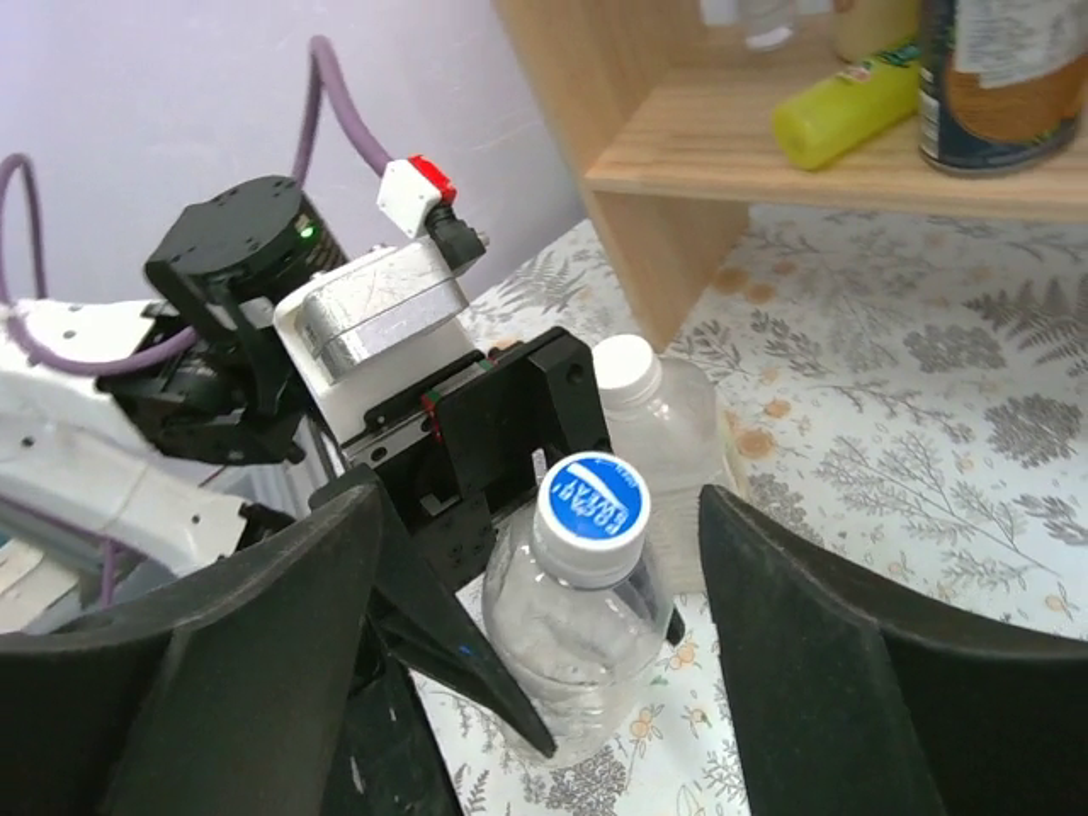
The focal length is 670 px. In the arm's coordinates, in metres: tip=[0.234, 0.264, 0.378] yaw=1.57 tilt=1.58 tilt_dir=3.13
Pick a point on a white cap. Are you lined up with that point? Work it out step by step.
White cap: at (590, 519)
Where the gripper would land if lowered straight down: (590, 563)
Error right in the picture ≈ 0.002 m
Error up in the picture ≈ 0.011 m
Picture right, in the arm's axes = (cos(yaw), sin(yaw)) = (cos(1.57), sin(1.57)) = (0.001, 1.000)
Picture up, in the arm's axes = (-sin(yaw), cos(yaw)) = (-1.000, 0.001)
Move = error right × picture right + error up × picture up = 0.002 × (0.001, 1.000) + 0.011 × (-1.000, 0.001) = (-0.011, 0.002) m
Target = tip + move = (0.234, 0.264) + (-0.011, 0.002) = (0.223, 0.266) m
Length of the move = √((-0.011)² + 0.002²) = 0.011 m
Lined up (within 0.02 m)? 0.011 < 0.02, so yes
